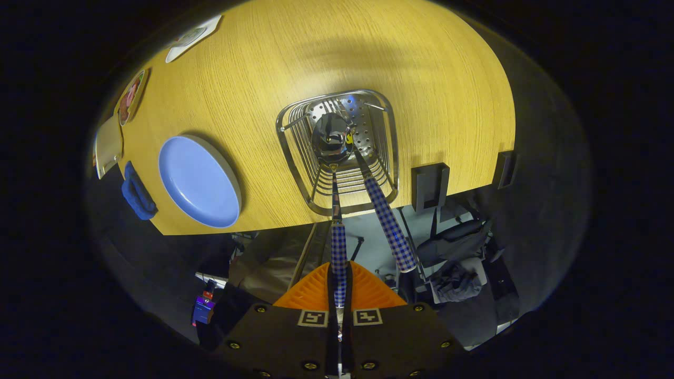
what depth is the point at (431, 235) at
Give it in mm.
863 millimeters
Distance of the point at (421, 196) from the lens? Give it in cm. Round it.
26 centimeters
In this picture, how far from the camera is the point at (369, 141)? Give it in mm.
212 millimeters
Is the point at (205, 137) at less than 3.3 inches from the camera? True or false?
false
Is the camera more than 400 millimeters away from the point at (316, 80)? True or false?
false
